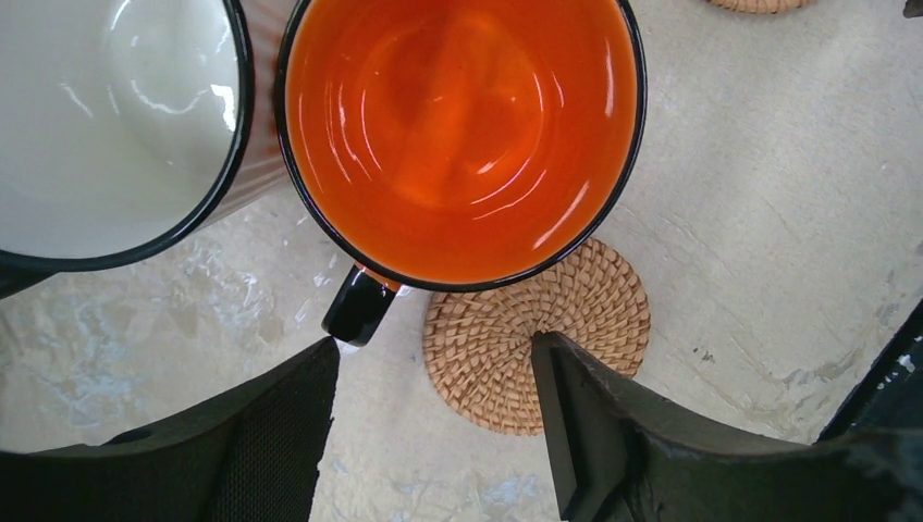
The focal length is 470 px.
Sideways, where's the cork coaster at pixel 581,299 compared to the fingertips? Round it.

0.06 m to the right to line up with the cork coaster at pixel 581,299.

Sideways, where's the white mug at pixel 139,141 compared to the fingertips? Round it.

0.12 m to the left to line up with the white mug at pixel 139,141.

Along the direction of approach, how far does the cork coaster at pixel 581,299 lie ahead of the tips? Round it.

0.05 m ahead.

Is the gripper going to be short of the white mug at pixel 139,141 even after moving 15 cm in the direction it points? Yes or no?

No

